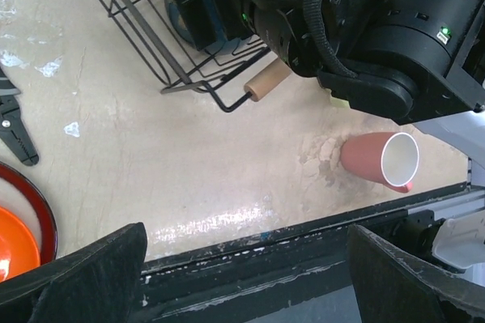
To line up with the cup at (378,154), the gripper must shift right.
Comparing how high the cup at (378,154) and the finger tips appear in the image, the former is higher.
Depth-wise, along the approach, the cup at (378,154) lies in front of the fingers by 27.9 centimetres.
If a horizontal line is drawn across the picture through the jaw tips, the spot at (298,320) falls below it.
